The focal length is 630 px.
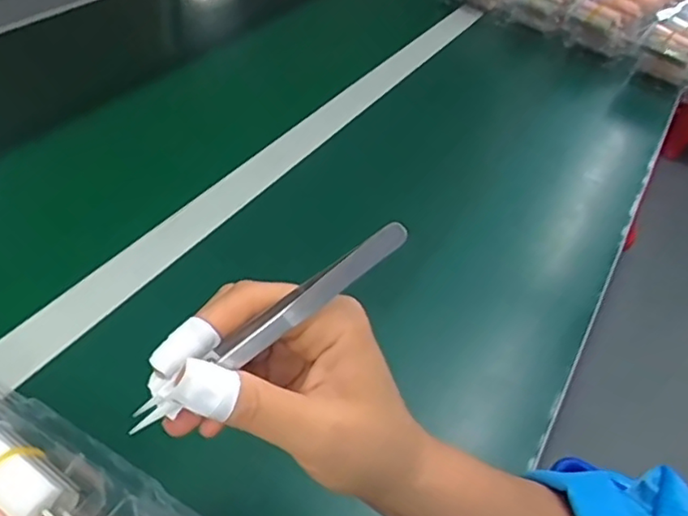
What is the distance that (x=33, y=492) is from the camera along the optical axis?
0.28m

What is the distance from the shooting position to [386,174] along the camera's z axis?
1249 millimetres

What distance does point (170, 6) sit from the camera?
4.893ft

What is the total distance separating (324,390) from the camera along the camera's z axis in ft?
0.80

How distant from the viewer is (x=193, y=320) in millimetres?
240

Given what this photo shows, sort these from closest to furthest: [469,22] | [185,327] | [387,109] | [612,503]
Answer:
[185,327], [612,503], [469,22], [387,109]

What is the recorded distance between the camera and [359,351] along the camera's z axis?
0.25m

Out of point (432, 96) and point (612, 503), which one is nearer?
point (612, 503)

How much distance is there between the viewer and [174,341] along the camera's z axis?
238 mm

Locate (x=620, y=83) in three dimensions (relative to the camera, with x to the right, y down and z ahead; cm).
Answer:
(39.7, -25.1, 90.1)

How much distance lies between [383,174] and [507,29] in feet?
1.33

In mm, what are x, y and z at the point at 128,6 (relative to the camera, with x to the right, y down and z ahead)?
(-548, -638, 1594)

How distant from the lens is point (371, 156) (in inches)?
47.73

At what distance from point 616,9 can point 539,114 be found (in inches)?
7.20

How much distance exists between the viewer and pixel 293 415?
22.8cm

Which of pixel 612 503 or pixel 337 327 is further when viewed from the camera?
pixel 612 503

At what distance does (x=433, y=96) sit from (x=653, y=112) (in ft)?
1.12

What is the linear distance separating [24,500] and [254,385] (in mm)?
129

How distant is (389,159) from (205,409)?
1.03 metres

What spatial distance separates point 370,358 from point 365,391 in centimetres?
1.4

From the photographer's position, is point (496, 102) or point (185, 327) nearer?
point (185, 327)

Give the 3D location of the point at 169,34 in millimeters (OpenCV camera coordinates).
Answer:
(-435, -559, 1569)

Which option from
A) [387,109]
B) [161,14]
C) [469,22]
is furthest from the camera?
[161,14]
